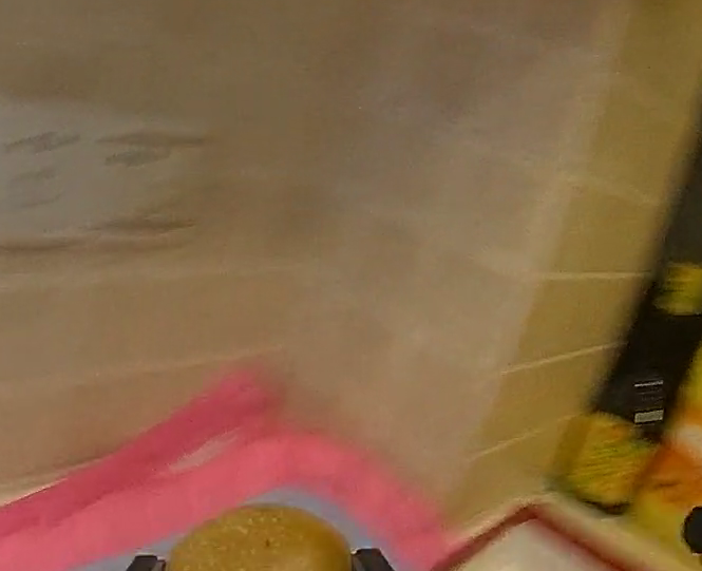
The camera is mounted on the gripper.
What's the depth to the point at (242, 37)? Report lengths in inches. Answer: About 20.0 inches from the camera.
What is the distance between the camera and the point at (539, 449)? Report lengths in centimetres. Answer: The depth is 72.1 centimetres.
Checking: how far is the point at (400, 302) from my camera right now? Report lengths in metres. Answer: Around 0.610 metres.
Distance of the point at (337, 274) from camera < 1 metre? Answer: Yes.
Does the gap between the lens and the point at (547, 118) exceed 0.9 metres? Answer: No.
